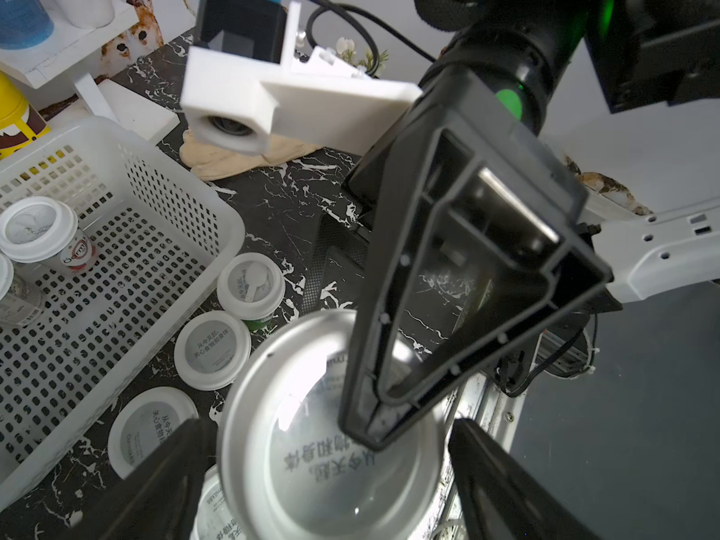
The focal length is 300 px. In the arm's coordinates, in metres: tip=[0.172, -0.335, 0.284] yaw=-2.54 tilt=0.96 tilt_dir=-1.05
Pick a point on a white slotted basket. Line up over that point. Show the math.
White slotted basket: pixel (168, 233)
Spot straight below the gripper: (331, 434)
Gap right in the picture ~ -0.194 m
Gap up in the picture ~ 0.228 m
Picture right, in the arm's axes = (cos(yaw), sin(yaw)) = (cos(-2.54), sin(-2.54)) = (-0.824, -0.566)
Picture up, in the arm's axes = (-sin(yaw), cos(yaw)) = (0.566, -0.824)
Move = gap right * picture right + gap up * picture up = -0.194 * (-0.824, -0.566) + 0.228 * (0.566, -0.824) = (0.289, -0.078) m
Target = tip + move = (0.172, -0.335) + (0.289, -0.078) = (0.461, -0.413) m
Length of the move = sqrt(0.289**2 + (-0.078)**2) = 0.299 m
Lined up before the move (within 0.02 m)? 0.299 >= 0.02, so no
